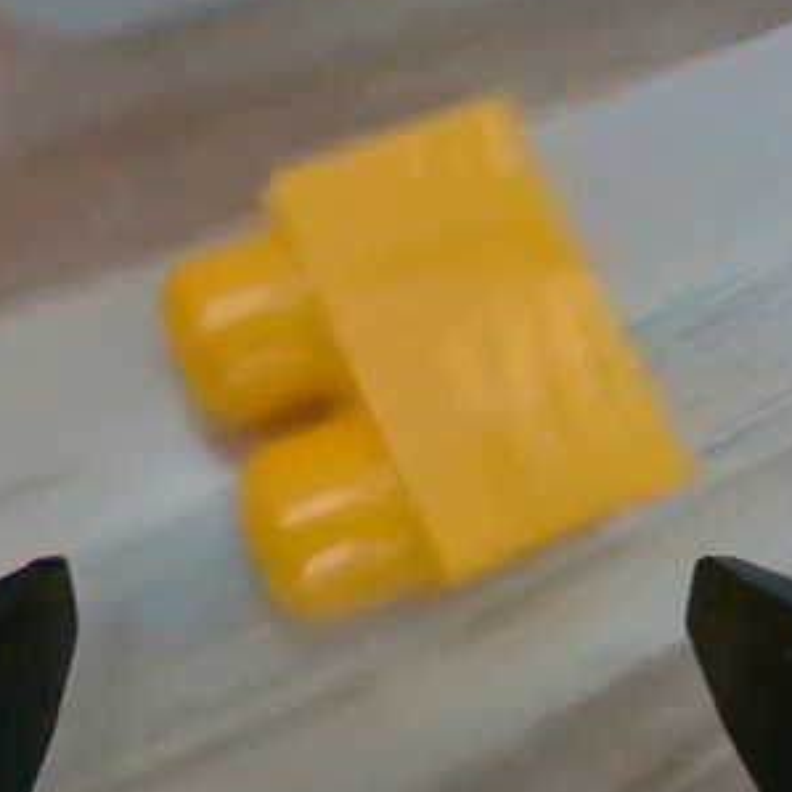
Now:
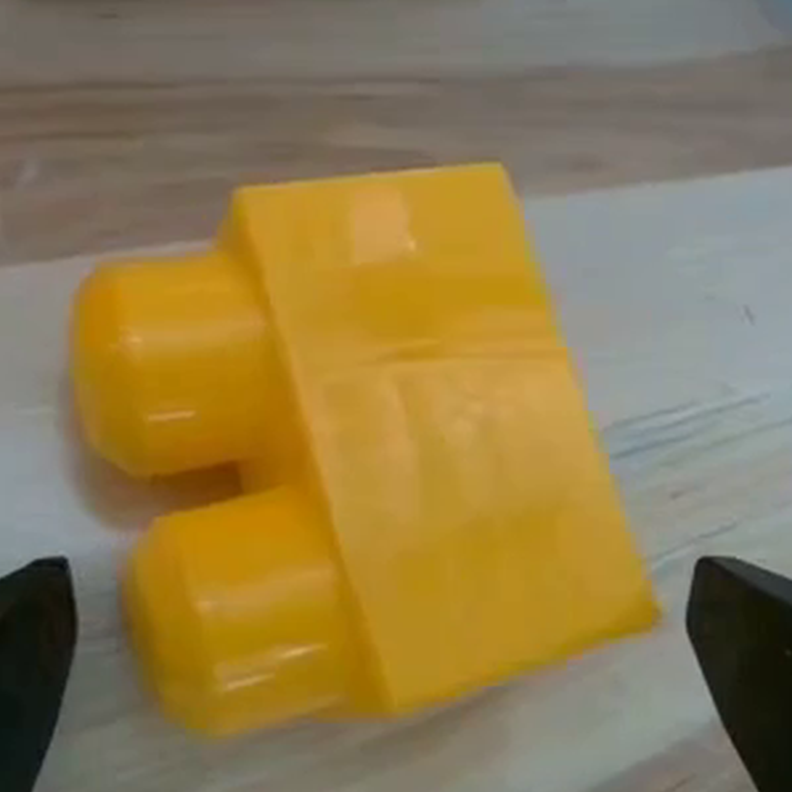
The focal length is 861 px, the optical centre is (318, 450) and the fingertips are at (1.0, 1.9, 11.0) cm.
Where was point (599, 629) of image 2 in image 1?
[628, 496]
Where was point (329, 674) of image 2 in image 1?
[401, 560]
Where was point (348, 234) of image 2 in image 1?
[368, 197]
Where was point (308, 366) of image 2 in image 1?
[347, 319]
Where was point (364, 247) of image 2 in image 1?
[382, 206]
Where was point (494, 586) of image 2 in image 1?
[528, 473]
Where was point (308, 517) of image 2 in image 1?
[369, 436]
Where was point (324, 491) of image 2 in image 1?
[373, 415]
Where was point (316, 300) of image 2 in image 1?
[348, 261]
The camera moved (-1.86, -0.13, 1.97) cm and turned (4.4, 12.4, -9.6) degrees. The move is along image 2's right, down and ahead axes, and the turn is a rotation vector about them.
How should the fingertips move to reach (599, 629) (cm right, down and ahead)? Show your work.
Same point in image 1: (628, 496)
Lens distortion: small
Corrected for the turn = (628, 496) rotated by (-4.4, -12.4, 9.6) degrees = (416, 593)
Shift in x = 416 − 599 = -183 px
Pixels from centre = 416 − 318 = 98 px
Depth = (focal length × move right − pixels from centre × move ahead) / shift = (861 × (-1.86) − 98 × 1.97) / (-183) = (-1601.46 − 193.06) / (-183) = -1794.52 / (-183) = 9.8 cm
Right of the camera = (x − centre x) × depth / focal length = (599 − 318) × 9.8 / 861 = 3.2 cm
Down from the camera = (y − centre y) × depth / focal length = (629 − 450) × 9.8 / 861 = 2.0 cm
From the fingertips = (right, down, depth) − fingertips = (3.2, 2.0, 9.8) − (1.0, 1.9, 11.0) = (2.2, 0.1, -1.2) cm
Between the fingers? maybe
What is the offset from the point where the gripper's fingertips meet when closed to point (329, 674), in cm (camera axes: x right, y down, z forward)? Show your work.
Same point in image 1: (401, 560)
Lens distortion: small
Corrected for the turn = (401, 560) rotated by (-4.4, -12.4, 9.6) degrees = (189, 625)
Shift in x = 189 − 329 = -140 px
Pixels from centre = 189 − 318 = -129 px
Depth = (focal length × move right − pixels from centre × move ahead) / shift = (861 × (-1.86) − (-129) × 1.97) / (-140) = (-1601.46 − (-254.13)) / (-140) = -1347.33 / (-140) = 9.6 cm
Right of the camera = (x − centre x) × depth / focal length = (329 − 318) × 9.6 / 861 = 0.1 cm
Down from the camera = (y − centre y) × depth / focal length = (674 − 450) × 9.6 / 861 = 2.5 cm
From the fingertips = (right, down, depth) − fingertips = (0.1, 2.5, 9.6) − (1.0, 1.9, 11.0) = (-0.9, 0.6, -1.4) cm
Between the fingers? yes
